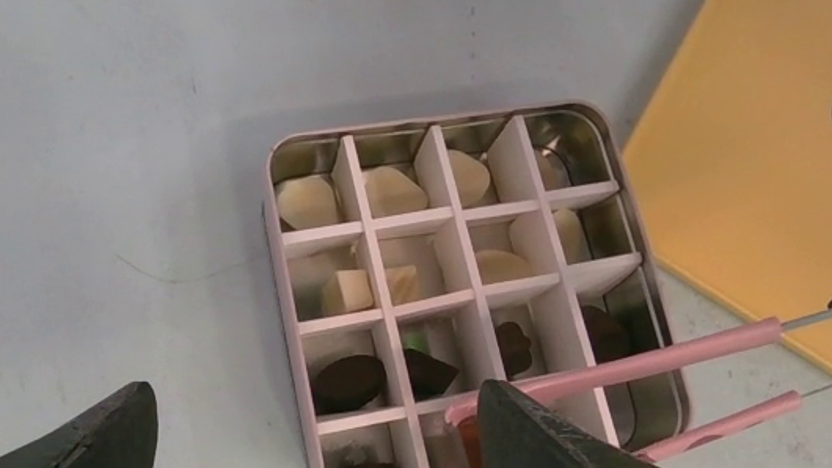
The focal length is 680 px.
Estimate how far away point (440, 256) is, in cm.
35.8
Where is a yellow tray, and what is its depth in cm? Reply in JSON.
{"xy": [763, 209], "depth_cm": 40.8}
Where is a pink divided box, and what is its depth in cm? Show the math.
Pixel: (421, 303)
Endpoints: (285, 331), (652, 267)
Apparent span = sqrt((652 - 285)^2 + (331 - 267)^2) = 373 px
Physical span: about 18.8 cm
Depth = focal length * physical span / apparent span = 680 * 18.8 / 373 = 34.3 cm
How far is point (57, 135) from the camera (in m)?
0.373
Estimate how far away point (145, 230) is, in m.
0.367
